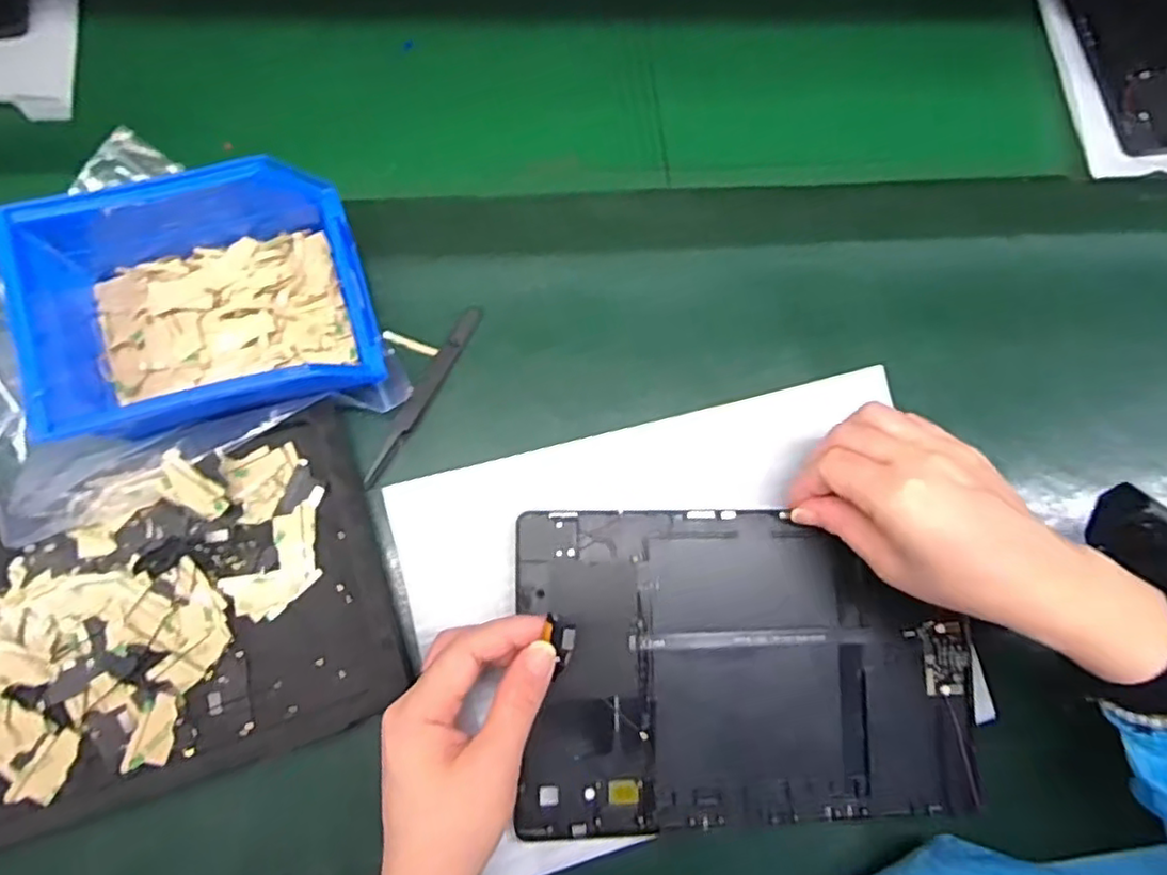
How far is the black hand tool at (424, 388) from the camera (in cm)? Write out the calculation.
Edges: (479, 307), (364, 486)
True size parallel to the image plane: about 11.5 cm
Apparent size = sqrt((479 - 364)^2 + (486 - 307)^2) = 213 px
Focal length: about 700 px
Distance from the camera = focal length * true size / apparent size = 700 * 11.5 / 213 = 37.8 cm
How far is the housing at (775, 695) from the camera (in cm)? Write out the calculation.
Edges: (535, 722), (977, 722)
True size parallel to the image plane: about 22.6 cm
Apparent size = 977 - 535 = 442 px
Distance from the camera = focal length * true size / apparent size = 700 * 22.6 / 442 = 35.8 cm
